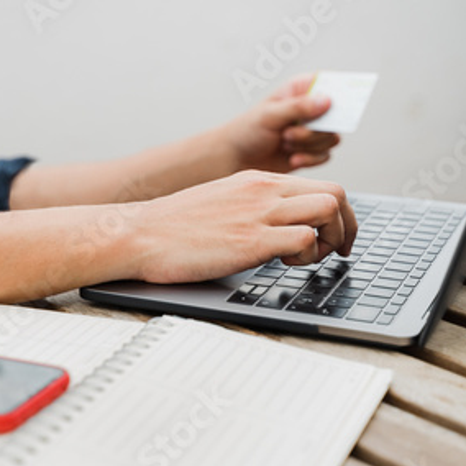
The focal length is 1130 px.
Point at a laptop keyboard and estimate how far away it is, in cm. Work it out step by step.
Location: (365, 268)
Edges: (228, 301), (465, 214)
Span in the image = sqrt((465 - 228)^2 + (301 - 214)^2) = 252 px
Actual span ≈ 15.4 cm
Distance from the camera = focal length * actual span / span in the image = 1130 * 15.4 / 252 = 69.1 cm
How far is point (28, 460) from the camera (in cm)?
48.7
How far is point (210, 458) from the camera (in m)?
0.491
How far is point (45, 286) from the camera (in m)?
0.669
